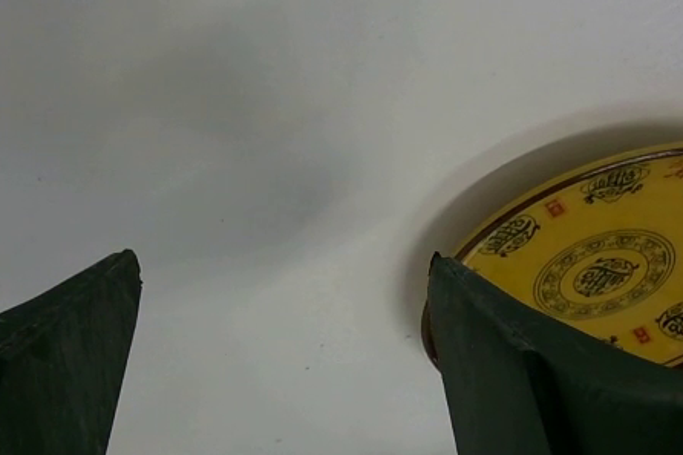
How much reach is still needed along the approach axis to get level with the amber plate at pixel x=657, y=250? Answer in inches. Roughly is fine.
2 in
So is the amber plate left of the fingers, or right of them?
right
